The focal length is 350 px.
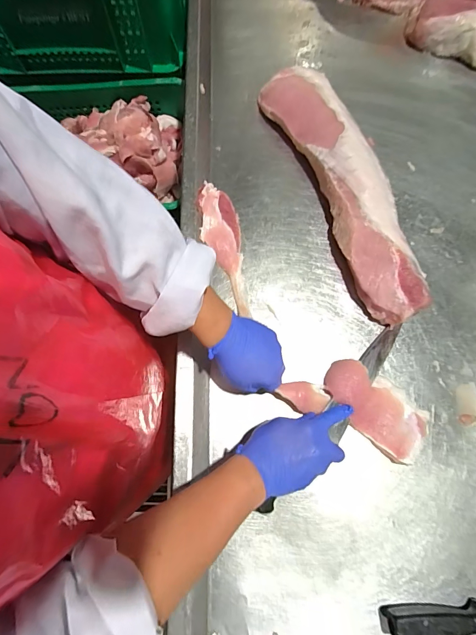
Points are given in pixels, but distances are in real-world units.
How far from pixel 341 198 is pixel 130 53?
0.59m

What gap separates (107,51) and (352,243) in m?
0.69

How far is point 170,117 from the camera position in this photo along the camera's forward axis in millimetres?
870

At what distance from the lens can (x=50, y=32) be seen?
0.70 meters

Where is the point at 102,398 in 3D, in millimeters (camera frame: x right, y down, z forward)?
(-120, 71, 308)

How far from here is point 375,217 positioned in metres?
0.57

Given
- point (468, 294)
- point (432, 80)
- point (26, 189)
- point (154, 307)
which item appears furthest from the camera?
point (432, 80)

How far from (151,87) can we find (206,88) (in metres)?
0.20

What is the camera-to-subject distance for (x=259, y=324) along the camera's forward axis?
0.48 metres

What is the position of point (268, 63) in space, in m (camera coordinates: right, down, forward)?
(0.064, -0.544, 0.740)

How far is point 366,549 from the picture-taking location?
48.8 centimetres

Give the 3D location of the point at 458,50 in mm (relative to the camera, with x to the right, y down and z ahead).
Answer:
(458, -557, 739)

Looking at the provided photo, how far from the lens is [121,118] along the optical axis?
739 millimetres

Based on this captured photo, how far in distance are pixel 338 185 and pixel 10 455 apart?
57.4cm

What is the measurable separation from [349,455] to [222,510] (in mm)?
232

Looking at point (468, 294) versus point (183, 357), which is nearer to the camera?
point (183, 357)

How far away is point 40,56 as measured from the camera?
0.76m

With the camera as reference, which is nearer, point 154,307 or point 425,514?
point 154,307

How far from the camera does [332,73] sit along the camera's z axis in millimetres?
749

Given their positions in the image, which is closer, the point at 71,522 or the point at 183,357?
the point at 71,522

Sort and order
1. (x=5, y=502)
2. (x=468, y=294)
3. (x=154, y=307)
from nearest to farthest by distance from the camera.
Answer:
(x=5, y=502) < (x=154, y=307) < (x=468, y=294)

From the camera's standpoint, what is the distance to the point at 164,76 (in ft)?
2.60

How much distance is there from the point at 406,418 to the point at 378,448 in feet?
0.19
